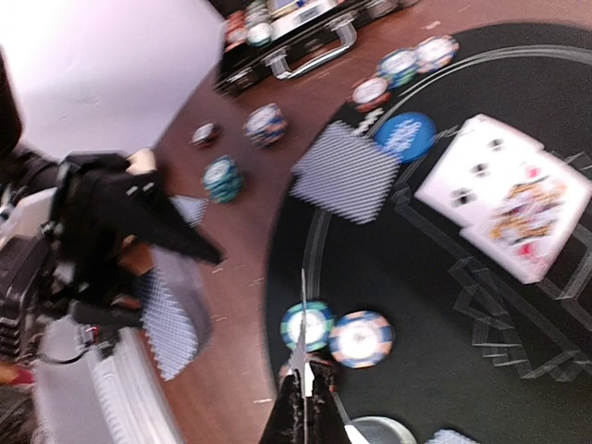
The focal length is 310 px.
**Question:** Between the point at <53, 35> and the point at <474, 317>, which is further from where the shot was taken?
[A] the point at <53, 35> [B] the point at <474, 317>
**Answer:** [A] the point at <53, 35>

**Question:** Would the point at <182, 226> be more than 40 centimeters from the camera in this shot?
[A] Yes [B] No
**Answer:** [B] No

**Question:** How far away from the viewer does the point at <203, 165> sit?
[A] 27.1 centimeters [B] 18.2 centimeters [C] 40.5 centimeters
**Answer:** [C] 40.5 centimeters

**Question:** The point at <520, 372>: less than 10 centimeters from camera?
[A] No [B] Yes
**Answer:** [A] No

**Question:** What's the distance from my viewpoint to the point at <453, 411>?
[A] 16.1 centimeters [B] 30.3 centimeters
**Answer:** [A] 16.1 centimeters

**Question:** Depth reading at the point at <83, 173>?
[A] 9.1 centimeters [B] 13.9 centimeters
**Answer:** [B] 13.9 centimeters

